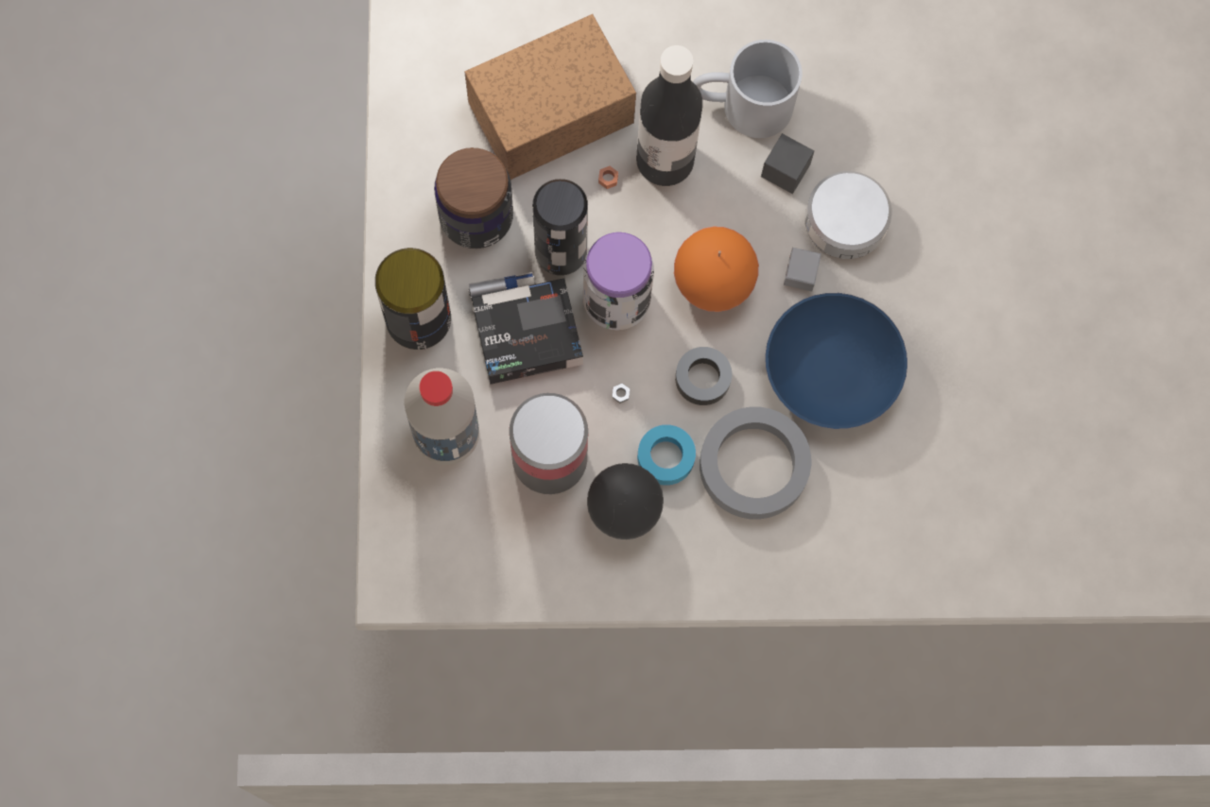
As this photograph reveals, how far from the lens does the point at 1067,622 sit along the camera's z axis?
1.931 meters

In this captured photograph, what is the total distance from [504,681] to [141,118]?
3.104 ft

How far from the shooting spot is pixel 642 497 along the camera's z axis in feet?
6.122

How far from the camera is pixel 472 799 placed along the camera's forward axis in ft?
4.613

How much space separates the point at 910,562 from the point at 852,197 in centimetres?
37.2

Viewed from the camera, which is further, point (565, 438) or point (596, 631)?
point (596, 631)

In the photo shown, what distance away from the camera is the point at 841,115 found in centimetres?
205.3

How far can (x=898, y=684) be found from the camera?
2.578 metres

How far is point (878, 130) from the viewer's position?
2.049 m

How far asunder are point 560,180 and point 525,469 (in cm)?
27.8

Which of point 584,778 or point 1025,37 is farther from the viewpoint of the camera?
point 1025,37

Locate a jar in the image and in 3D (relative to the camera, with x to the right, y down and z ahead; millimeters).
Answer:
[474, 197], at (-127, -199, 1920)

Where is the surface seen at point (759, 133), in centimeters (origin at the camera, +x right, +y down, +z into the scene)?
(15.9, -27.7, 203.3)

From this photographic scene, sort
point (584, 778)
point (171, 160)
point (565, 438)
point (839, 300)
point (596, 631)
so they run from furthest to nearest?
point (171, 160) → point (596, 631) → point (839, 300) → point (565, 438) → point (584, 778)

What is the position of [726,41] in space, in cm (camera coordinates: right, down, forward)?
(12.7, -38.0, 207.4)

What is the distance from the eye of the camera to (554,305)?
6.440 ft

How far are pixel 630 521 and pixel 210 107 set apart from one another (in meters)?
1.208

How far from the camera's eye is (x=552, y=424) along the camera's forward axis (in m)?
1.843
